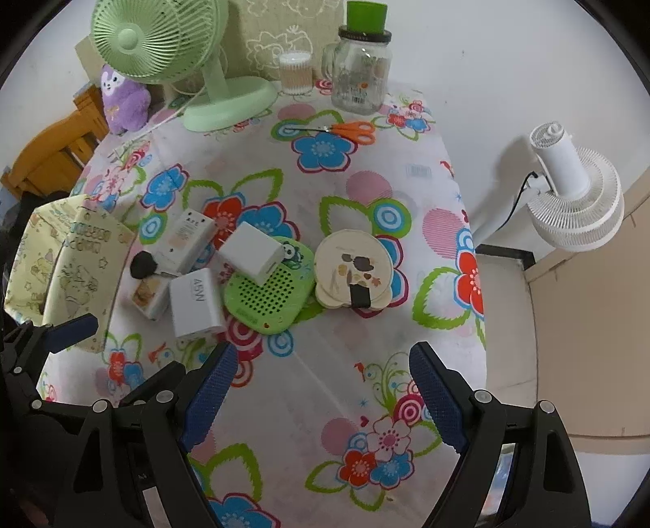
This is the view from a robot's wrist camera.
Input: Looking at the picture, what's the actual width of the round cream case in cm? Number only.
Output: 7.3
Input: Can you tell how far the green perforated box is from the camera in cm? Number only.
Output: 22.0
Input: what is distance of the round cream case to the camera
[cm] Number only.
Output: 22.3
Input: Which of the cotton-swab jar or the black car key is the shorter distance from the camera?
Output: black car key
